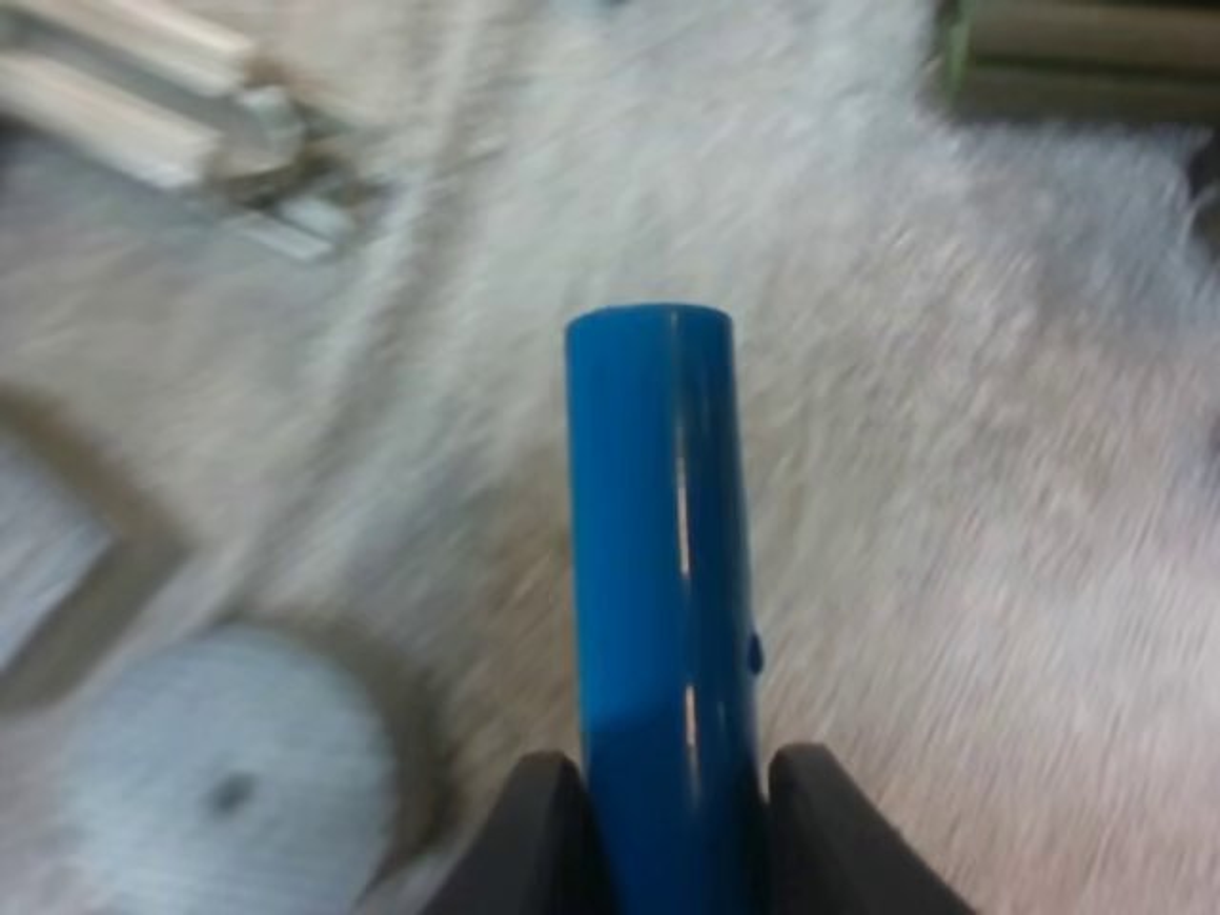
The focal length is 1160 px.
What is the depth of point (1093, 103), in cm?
16.4
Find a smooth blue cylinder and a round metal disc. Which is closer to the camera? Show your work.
Smooth blue cylinder: pixel (668, 643), depth: about 9.9 cm
Round metal disc: pixel (231, 790), depth: about 17.0 cm
Comparison: 9.9 < 17.0
Closer to the camera: smooth blue cylinder
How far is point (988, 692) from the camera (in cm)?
18.4
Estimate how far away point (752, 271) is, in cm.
18.9
